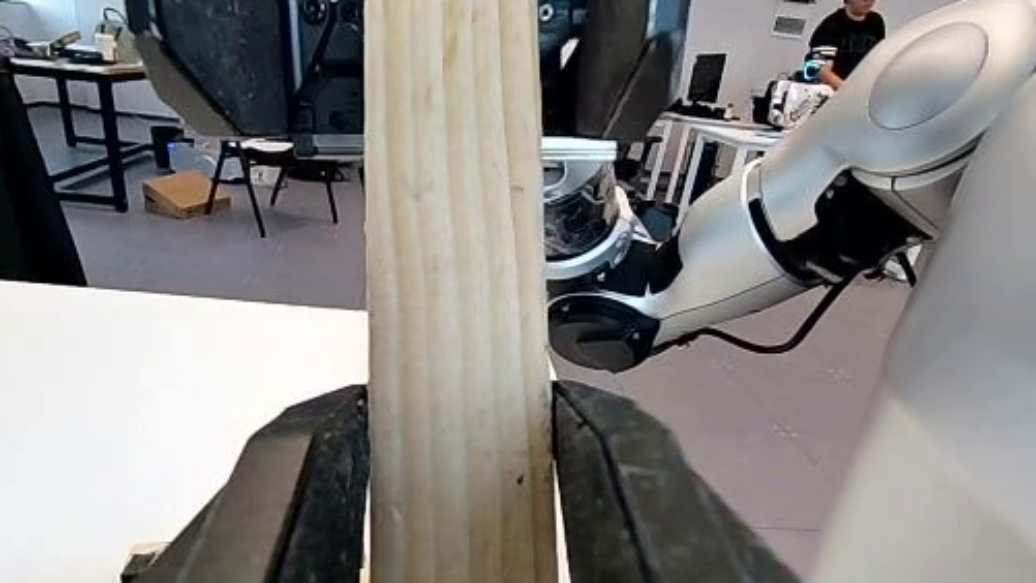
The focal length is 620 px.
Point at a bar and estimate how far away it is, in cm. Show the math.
Location: (453, 340)
Edge pixels: (367, 295), (545, 293)
Apparent size = sqrt((545 - 367)**2 + (295 - 293)**2) = 178 px
Actual size ~ 2.7 cm
Distance = focal length * actual size / apparent size = 620 * 2.7 / 178 = 9.4 cm
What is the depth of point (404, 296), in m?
0.095
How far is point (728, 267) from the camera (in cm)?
34.8
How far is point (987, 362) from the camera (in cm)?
25.1
